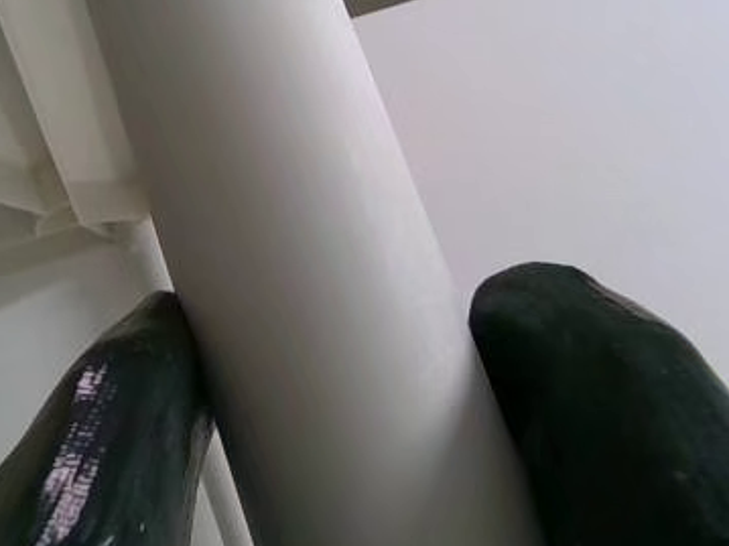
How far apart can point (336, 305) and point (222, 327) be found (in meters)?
0.012

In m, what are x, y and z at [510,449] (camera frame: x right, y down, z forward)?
(0.014, 0.017, 0.082)

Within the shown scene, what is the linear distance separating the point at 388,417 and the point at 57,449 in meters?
0.031

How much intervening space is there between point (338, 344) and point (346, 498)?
0.015m

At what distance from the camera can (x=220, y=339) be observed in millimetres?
79

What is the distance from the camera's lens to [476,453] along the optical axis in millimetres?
81

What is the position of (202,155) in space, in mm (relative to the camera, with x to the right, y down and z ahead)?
(-17, -12, 82)

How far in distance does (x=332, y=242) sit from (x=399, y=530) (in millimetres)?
29

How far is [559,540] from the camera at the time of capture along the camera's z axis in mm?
76

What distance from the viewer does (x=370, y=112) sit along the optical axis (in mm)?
92

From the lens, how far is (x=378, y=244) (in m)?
0.087

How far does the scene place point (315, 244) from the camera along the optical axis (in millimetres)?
84

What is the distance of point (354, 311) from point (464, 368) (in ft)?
0.039

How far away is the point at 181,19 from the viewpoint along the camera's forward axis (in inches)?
3.36

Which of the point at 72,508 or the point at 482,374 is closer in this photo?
the point at 72,508

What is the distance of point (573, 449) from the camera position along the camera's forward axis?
0.073 meters

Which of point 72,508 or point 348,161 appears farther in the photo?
point 348,161

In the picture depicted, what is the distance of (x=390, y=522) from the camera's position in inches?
2.96

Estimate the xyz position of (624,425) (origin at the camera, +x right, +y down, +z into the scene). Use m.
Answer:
(0.020, 0.012, 0.067)

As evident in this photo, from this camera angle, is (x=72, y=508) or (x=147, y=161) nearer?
(x=72, y=508)
